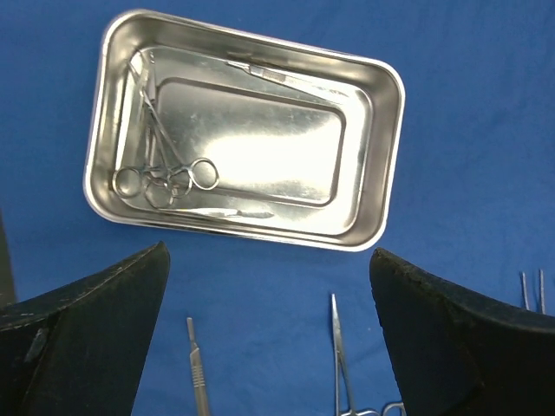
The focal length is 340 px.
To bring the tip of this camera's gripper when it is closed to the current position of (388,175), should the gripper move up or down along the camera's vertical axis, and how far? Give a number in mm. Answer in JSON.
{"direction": "up", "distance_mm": 48}

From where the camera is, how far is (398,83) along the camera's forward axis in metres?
0.277

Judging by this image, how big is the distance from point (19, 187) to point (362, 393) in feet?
1.195

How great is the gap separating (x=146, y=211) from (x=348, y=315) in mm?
209

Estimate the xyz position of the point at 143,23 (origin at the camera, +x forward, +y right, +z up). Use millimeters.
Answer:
(254, -97, 141)

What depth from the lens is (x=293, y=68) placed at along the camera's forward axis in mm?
301

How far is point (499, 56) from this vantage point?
0.335 metres

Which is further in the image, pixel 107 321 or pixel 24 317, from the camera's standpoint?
pixel 107 321

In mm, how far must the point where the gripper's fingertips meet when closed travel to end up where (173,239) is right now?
171

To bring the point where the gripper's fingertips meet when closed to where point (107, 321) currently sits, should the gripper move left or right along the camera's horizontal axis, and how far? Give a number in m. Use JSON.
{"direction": "left", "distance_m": 0.045}

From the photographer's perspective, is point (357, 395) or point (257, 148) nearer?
point (257, 148)

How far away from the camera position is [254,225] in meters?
0.308

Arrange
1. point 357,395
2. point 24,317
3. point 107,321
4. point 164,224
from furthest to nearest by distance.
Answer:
1. point 357,395
2. point 164,224
3. point 107,321
4. point 24,317

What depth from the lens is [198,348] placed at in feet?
1.003

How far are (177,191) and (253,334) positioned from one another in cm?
14.7

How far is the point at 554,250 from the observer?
0.354 metres

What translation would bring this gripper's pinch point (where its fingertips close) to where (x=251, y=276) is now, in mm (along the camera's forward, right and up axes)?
(161, -17, -41)

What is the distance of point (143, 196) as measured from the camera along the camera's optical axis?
294 mm

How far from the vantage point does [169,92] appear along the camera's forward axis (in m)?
0.294

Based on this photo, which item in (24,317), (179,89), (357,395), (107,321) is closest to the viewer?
(24,317)

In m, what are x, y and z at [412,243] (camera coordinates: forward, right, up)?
(0.332, 0.138, -0.033)

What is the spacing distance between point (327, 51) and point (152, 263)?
22.1 centimetres

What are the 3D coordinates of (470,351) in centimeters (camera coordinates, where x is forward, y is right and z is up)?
(7.3, 4.3, -3.1)

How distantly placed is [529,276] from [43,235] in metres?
0.470

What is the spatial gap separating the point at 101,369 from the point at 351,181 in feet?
0.880

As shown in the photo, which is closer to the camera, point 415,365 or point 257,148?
point 415,365

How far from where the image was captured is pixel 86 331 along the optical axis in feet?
0.278
